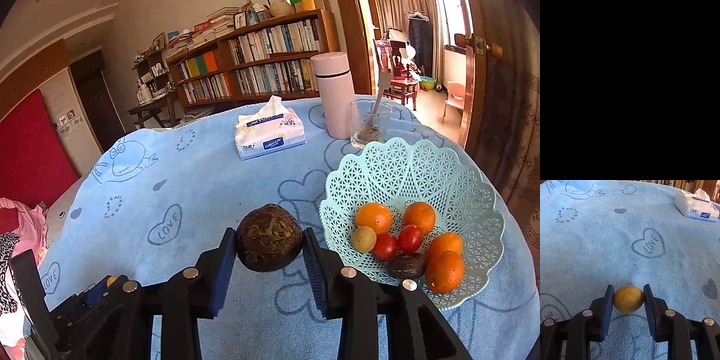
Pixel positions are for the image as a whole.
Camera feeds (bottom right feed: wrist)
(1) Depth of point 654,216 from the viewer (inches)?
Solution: Estimated at 11.1 inches.
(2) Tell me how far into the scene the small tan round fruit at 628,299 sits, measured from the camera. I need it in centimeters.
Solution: About 10.9 centimeters.
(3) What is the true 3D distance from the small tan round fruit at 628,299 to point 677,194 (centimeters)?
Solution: Roughly 37.3 centimeters in a straight line.
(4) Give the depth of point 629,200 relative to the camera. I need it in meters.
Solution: Depth: 0.332 meters.
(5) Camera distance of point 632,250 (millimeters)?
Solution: Roughly 201 millimeters from the viewpoint.
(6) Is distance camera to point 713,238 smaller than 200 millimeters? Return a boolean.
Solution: False
